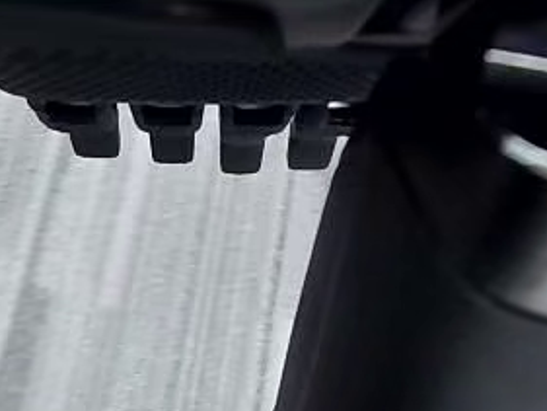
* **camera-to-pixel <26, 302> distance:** 56.8 cm.
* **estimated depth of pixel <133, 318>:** 62.0 cm.
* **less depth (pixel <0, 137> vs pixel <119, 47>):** Pixel <119, 47>.
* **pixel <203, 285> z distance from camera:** 67.2 cm.
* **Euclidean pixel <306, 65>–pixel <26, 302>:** 58.3 cm.
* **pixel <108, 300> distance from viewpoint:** 61.1 cm.
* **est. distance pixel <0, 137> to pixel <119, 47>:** 61.2 cm.
